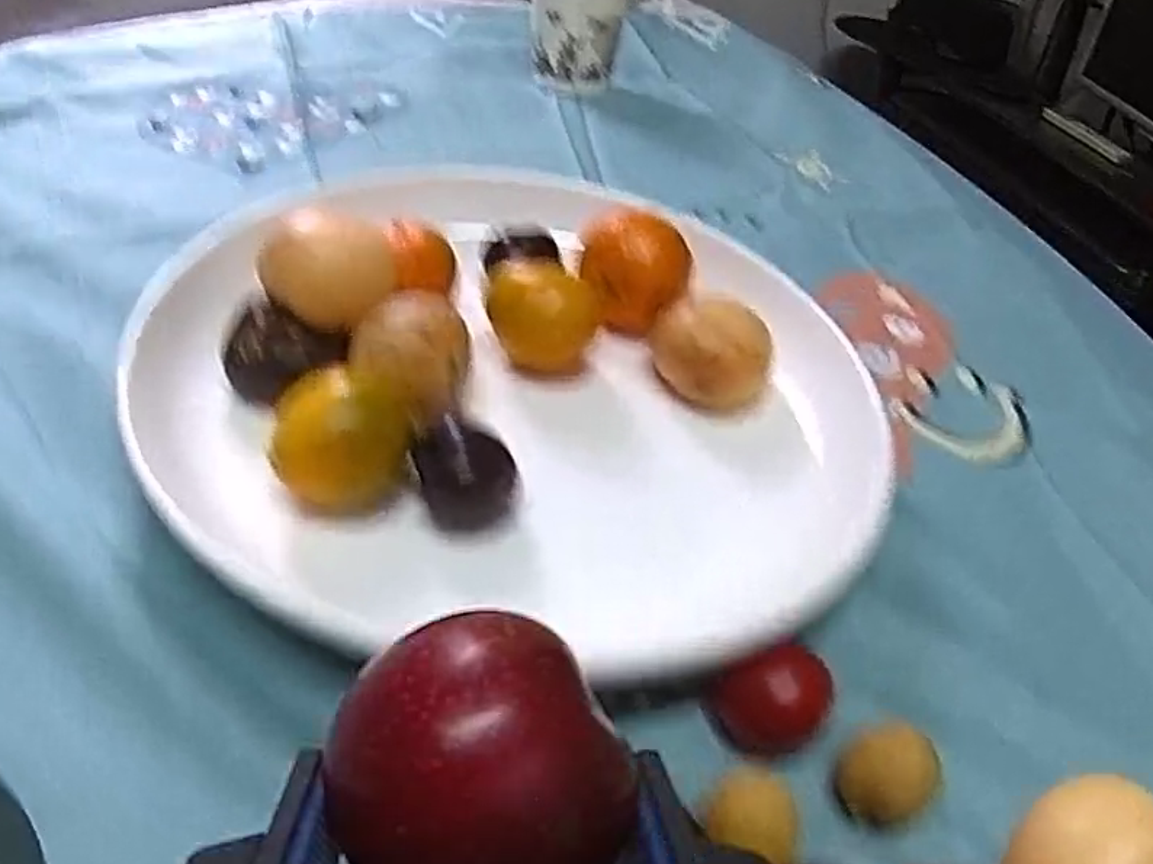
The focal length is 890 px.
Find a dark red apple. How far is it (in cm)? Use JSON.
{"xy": [477, 764], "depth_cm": 9.8}
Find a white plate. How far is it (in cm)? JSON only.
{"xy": [622, 552], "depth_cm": 26.8}
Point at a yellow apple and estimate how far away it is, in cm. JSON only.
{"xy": [1089, 858], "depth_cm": 12.2}
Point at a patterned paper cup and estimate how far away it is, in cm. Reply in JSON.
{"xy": [578, 22], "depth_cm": 50.9}
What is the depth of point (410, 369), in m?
0.27
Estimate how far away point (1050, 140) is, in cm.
91.8
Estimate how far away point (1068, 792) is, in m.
0.14
